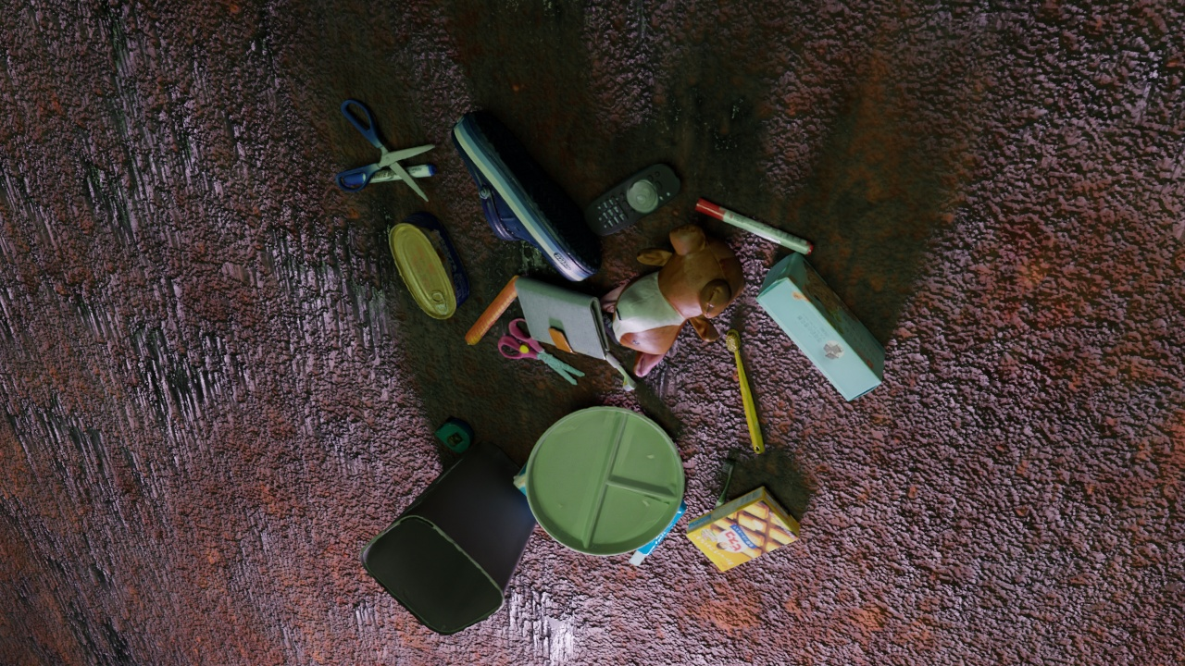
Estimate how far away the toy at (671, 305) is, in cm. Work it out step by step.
Edges: (612, 331), (738, 259)
Real size across the line of sight: about 17.8 cm
Apparent size = sqrt((738 - 612)^2 + (331 - 259)^2) = 145 px
Focal length: about 850 px
Depth = focal length * real size / apparent size = 850 * 17.8 / 145 = 104.3 cm
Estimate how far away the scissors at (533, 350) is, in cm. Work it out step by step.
Edges: (508, 324), (576, 384)
Real size across the line of sight: about 13.1 cm
Apparent size = sqrt((576 - 508)^2 + (384 - 324)^2) = 91 px
Depth = focal length * real size / apparent size = 850 * 13.1 / 91 = 122.4 cm
